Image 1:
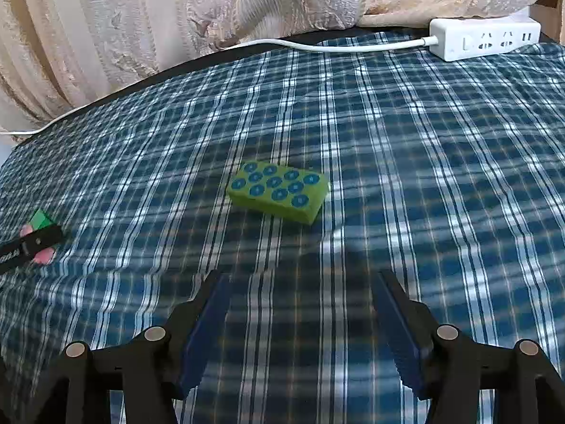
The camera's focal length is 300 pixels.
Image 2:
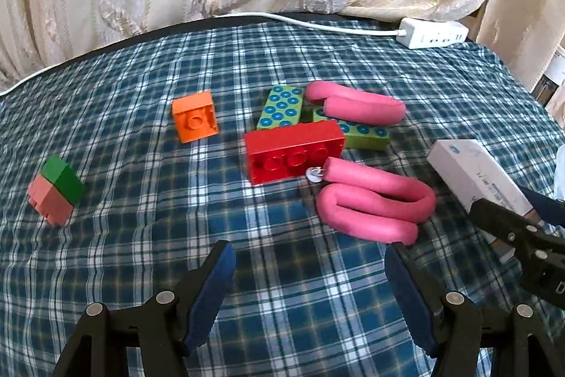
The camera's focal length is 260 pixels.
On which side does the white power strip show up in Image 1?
Right.
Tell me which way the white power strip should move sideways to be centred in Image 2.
Left.
